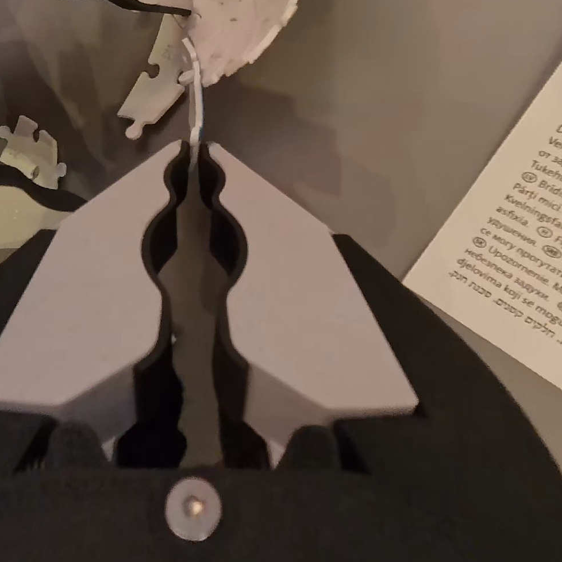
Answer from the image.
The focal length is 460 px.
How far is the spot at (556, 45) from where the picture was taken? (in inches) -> It's roughly 4.5 in from the lens.
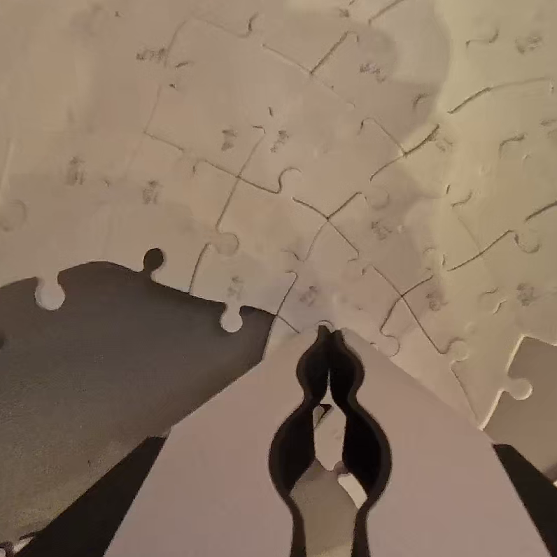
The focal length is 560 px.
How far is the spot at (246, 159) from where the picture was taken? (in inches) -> It's roughly 5.2 in from the lens.
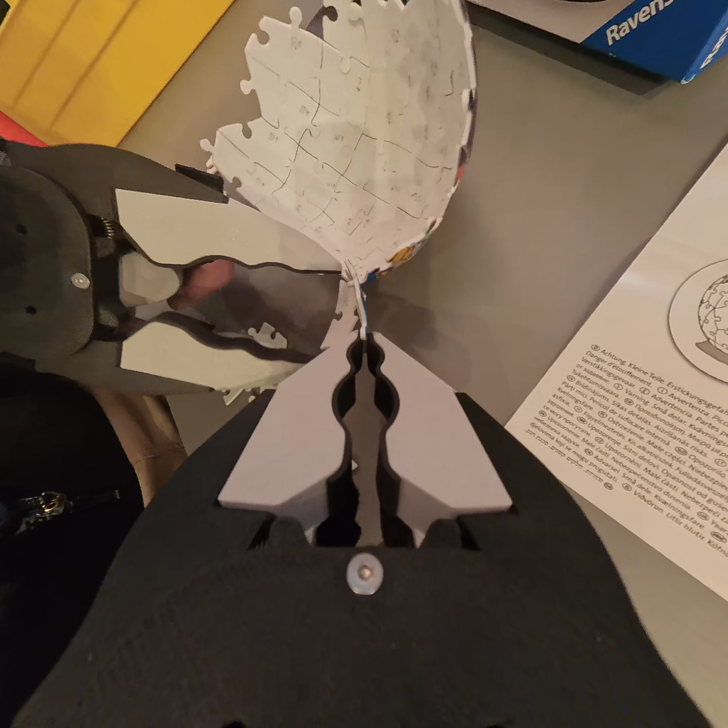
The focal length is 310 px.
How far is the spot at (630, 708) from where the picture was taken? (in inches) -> It's roughly 1.5 in from the lens.
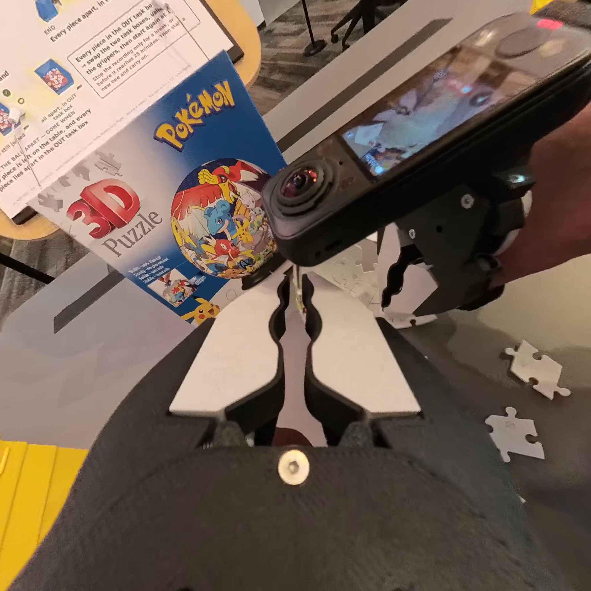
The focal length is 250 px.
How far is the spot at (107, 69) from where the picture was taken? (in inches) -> It's roughly 9.6 in from the lens.
